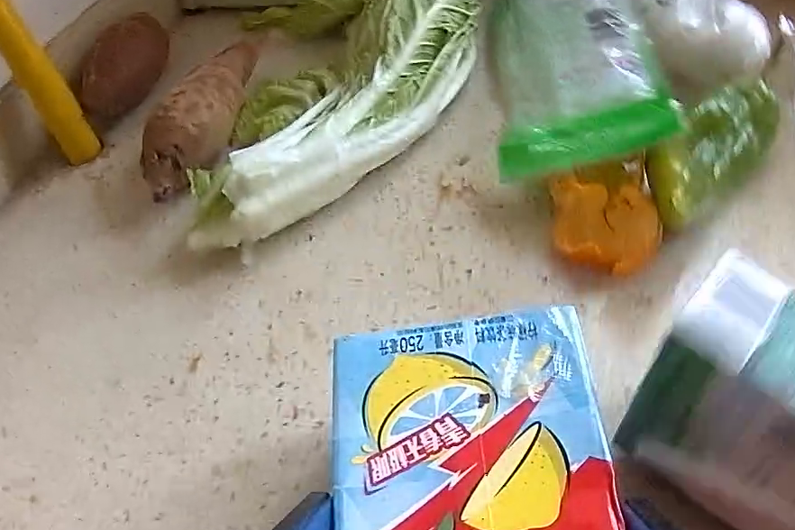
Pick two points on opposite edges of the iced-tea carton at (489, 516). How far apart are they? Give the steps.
Real size ≈ 6.0 cm
Opposite edges: (335, 527), (619, 508)
Size in the image = sqrt((619 - 335)^2 + (527 - 508)^2) = 285 px
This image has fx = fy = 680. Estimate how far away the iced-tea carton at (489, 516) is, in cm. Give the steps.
Depth = focal length * real size / size in the image = 680 * 6.0 / 285 = 14.3 cm
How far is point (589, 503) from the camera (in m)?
0.137
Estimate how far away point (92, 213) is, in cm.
25.5
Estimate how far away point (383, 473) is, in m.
0.145
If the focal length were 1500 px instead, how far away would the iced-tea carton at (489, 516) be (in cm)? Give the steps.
Depth = focal length * real size / size in the image = 1500 * 6.0 / 285 = 31.6 cm
